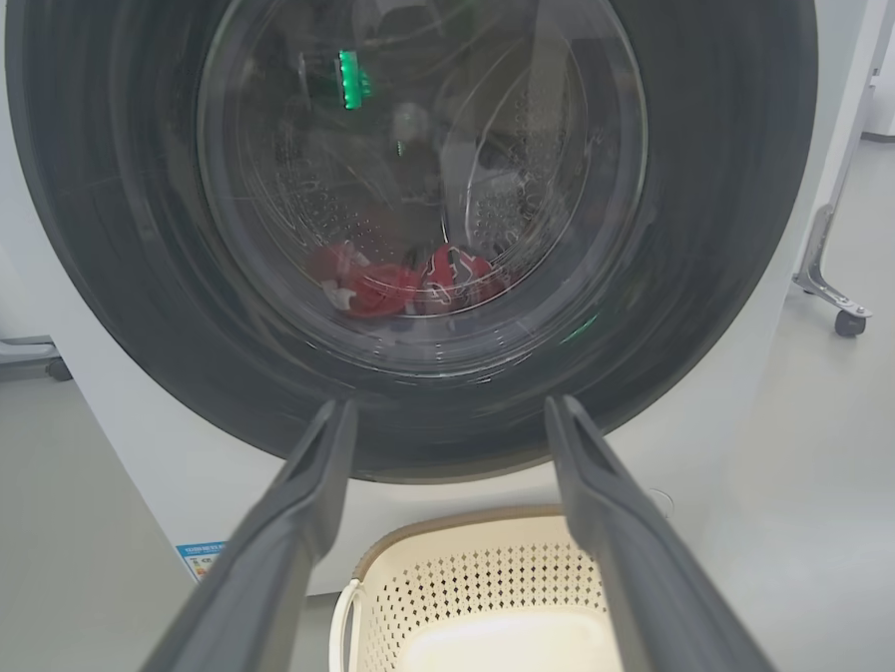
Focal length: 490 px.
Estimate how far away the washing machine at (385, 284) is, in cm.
35.6
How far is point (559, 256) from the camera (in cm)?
39.0
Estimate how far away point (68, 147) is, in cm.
25.2
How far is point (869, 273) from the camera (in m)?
1.171
